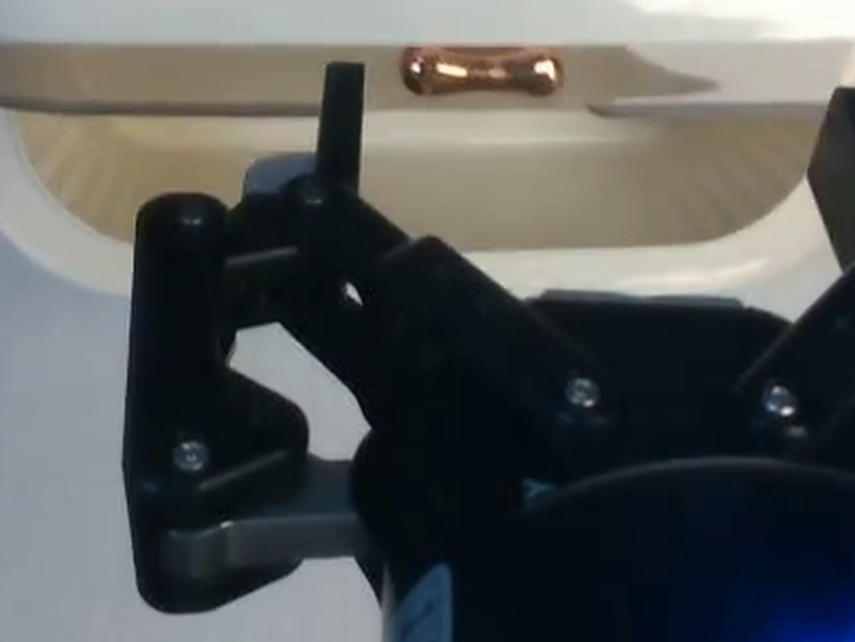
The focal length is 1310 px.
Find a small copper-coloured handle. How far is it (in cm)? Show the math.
Pixel: (438, 67)
Edges: (401, 72), (561, 72)
Span in the image = 561 − 401 = 160 px
Physical span ≈ 4.3 cm
Distance from the camera = focal length × physical span / span in the image = 1310 × 4.3 / 160 = 35.2 cm
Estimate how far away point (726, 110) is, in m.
0.37
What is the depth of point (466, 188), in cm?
61.3
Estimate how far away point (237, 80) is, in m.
0.36
